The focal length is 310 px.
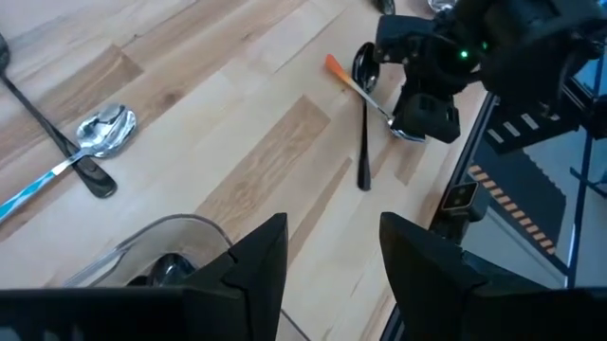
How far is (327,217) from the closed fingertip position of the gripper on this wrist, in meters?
0.238

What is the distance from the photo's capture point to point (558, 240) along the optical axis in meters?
1.738

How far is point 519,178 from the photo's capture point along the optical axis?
1.752 m

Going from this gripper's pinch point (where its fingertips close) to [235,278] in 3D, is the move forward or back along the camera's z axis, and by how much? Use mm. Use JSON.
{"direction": "back", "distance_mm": 48}

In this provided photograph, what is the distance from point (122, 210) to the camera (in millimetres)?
267

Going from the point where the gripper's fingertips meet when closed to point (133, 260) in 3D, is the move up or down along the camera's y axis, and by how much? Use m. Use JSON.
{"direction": "down", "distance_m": 0.055}

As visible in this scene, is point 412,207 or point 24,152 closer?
point 24,152

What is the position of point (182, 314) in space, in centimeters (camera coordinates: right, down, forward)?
(-1.4, 1.6, 3.5)

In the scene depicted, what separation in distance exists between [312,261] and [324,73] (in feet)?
0.785

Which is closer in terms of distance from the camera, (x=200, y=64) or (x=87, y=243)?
(x=87, y=243)

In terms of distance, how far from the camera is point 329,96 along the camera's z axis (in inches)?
15.57

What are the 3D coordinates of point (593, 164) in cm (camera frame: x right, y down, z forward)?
(199.8, -6.6, 211.9)

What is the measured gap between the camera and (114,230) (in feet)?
0.855

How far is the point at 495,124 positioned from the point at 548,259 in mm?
1412

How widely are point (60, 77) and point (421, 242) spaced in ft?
1.115

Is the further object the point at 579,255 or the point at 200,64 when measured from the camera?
the point at 579,255

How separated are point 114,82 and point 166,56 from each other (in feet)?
0.197

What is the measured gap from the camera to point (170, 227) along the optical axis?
0.278 m

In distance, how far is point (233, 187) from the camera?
0.313 metres

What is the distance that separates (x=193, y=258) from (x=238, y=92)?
0.183 m

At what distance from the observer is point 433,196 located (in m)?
0.417

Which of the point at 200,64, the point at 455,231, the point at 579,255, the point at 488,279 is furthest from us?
the point at 579,255

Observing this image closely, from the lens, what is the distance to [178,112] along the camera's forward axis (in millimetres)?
312

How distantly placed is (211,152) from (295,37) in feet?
0.647

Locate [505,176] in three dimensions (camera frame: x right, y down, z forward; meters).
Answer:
(1.120, 0.016, 1.713)

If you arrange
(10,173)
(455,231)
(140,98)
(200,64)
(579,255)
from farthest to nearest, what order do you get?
(579,255)
(455,231)
(200,64)
(140,98)
(10,173)

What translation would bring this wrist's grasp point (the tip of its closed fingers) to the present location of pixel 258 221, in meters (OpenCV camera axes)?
(-0.059, 0.029, 0.203)
